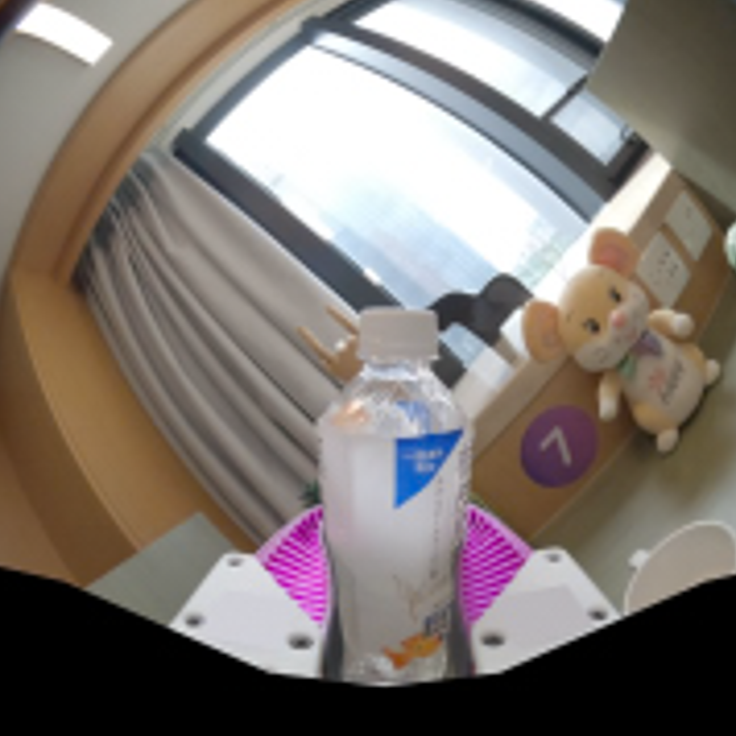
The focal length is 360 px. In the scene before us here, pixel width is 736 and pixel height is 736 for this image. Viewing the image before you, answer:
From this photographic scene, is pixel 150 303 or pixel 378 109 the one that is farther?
pixel 378 109

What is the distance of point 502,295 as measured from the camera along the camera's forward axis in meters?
0.49

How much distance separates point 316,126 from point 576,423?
128.4cm

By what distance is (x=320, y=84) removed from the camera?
111.0 centimetres

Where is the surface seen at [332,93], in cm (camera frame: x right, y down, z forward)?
(-15.3, -107.0, 110.4)

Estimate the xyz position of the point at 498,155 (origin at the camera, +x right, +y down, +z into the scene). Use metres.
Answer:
(0.440, -0.731, 1.027)

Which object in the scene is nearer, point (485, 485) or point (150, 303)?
point (485, 485)

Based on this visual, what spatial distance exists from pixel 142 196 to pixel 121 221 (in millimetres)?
128

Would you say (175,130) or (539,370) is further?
(175,130)

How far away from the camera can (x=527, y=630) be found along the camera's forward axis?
6.1 centimetres

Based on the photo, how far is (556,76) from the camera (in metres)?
0.87

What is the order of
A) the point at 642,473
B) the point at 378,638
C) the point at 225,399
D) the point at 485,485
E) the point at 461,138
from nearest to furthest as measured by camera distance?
1. the point at 378,638
2. the point at 642,473
3. the point at 485,485
4. the point at 225,399
5. the point at 461,138

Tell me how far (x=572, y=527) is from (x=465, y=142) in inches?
46.88

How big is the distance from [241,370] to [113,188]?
0.90 m

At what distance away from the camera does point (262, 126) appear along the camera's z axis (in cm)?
114.5

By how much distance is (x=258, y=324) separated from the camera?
2.747 feet

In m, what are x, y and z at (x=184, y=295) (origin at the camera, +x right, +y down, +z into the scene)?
(-0.498, -0.191, 0.872)

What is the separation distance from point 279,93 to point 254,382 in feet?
3.98

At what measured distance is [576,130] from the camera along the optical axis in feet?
2.80

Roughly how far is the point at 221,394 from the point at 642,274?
2.983 feet

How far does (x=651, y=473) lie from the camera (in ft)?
1.05

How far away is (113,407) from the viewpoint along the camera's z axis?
0.89 meters

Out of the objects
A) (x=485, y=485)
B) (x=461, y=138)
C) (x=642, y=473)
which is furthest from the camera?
(x=461, y=138)
